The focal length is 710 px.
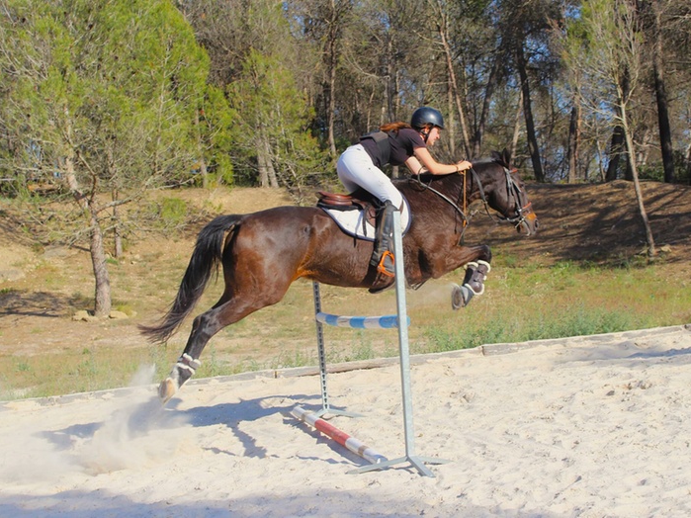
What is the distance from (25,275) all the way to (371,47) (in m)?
18.3

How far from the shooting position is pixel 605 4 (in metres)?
19.9

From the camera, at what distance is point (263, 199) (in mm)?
31461

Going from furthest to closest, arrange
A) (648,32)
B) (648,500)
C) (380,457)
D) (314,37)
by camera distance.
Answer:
(314,37)
(648,32)
(380,457)
(648,500)

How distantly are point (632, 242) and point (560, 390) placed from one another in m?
18.2

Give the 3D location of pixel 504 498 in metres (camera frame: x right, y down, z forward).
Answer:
(1.00, 1.51, 4.41)

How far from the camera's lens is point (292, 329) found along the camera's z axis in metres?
16.6

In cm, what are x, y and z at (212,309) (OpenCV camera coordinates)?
(-114, 43, 607)

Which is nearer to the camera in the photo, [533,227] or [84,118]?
[533,227]

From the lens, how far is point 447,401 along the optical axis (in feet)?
24.0

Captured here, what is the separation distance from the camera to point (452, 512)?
4245 millimetres

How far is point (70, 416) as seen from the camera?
8045mm

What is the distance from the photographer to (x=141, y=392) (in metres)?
7.17

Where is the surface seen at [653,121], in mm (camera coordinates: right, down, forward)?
(15995, -7153, 36242)

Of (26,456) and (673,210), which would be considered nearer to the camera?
(26,456)

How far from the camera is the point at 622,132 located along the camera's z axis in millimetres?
26182

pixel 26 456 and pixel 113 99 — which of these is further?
pixel 113 99

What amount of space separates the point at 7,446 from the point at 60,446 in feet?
1.89

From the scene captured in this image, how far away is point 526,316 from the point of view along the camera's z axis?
1393cm

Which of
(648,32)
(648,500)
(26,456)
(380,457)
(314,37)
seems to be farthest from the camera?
(314,37)

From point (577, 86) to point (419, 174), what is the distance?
15740mm

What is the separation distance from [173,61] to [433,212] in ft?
52.5

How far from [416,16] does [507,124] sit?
15.0m
